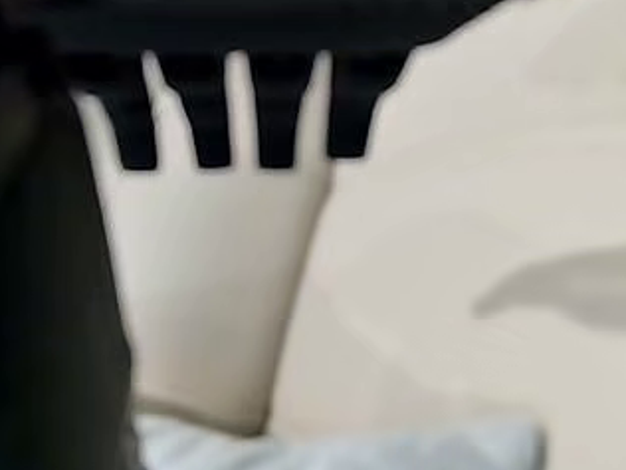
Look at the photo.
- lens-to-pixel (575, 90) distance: 0.327m
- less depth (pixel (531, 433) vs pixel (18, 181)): pixel (18, 181)
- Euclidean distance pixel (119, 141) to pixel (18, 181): 0.084m
